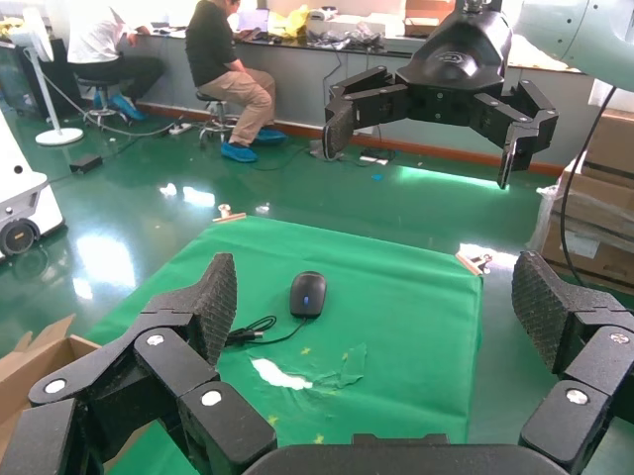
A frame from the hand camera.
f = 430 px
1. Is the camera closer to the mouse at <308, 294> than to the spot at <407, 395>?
Nope.
